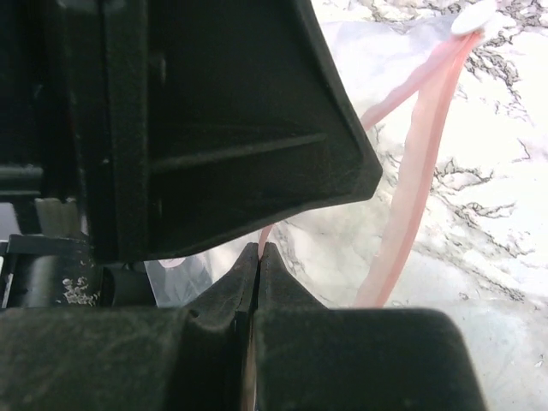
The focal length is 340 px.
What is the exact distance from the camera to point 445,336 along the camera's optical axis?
3.2cm

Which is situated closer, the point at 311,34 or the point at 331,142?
the point at 311,34

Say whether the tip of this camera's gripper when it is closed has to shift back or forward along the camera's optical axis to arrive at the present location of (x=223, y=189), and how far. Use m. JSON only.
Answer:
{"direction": "back", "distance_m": 0.063}

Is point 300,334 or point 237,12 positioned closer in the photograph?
point 300,334

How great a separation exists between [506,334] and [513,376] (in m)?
0.023

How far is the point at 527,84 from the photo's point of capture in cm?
24.2

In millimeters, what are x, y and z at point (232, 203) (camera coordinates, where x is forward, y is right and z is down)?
(90, -12, -1)

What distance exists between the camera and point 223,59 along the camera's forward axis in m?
0.068

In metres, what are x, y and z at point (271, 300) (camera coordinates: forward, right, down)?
(0.085, -0.001, 0.023)

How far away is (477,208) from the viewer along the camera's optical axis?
0.767 feet

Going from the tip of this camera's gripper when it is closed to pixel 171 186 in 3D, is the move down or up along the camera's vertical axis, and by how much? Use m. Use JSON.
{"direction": "up", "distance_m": 0.025}

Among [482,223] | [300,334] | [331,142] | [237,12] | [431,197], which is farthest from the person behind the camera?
[431,197]

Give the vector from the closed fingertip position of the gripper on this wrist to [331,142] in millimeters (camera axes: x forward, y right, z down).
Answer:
(-55, 22, -38)

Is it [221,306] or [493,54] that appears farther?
[493,54]

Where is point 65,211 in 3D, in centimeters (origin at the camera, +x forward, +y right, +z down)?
(6.6, -4.2, 0.1)

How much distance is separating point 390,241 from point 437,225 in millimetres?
34

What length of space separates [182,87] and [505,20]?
1.009 ft

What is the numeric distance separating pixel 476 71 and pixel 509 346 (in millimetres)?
203

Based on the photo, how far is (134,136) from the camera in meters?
0.056

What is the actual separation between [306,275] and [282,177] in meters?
0.204

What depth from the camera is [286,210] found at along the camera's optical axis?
9.9 cm

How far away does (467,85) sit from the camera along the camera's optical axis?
264mm

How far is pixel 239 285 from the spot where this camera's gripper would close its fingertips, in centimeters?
5.3

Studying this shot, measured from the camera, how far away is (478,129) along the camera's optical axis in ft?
0.820

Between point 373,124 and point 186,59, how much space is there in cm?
25.3

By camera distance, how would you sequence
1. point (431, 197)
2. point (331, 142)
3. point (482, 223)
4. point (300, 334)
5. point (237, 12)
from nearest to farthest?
1. point (300, 334)
2. point (237, 12)
3. point (331, 142)
4. point (482, 223)
5. point (431, 197)

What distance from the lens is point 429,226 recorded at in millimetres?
246
